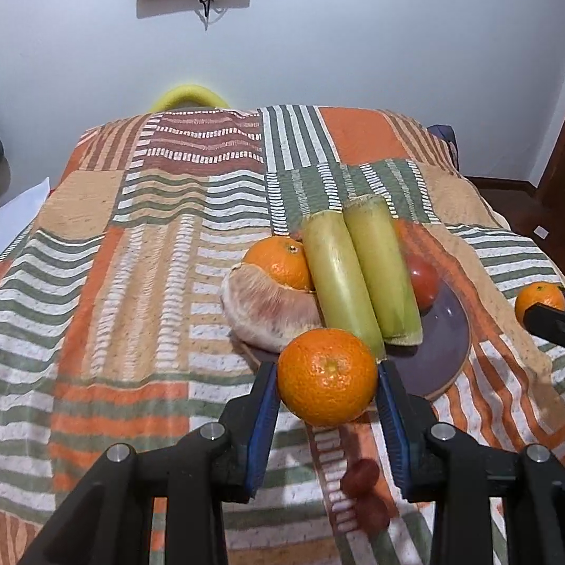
From the camera's viewpoint, should the round orange seen at [327, 367] be moved right or left to close the sideways gap to the red tomato seen at [423, 275]? Answer: right
Would pulling the striped patchwork cover seen at [93, 337] to the left bring it closer to the centre of the photo? Answer: no
If I drag the peeled pomelo-like fruit seen at [265, 313] straight away from the red tomato seen at [423, 275], which way does it move in the image, left or right? Answer: left
Measured horizontally, which side edge of the photo is a longer distance from the dark round plate seen at [429, 367]: right or left? Answer: left
Dragging both straight at the camera, does the peeled pomelo-like fruit seen at [265, 313] reach it after the round orange seen at [327, 367]? Answer: yes
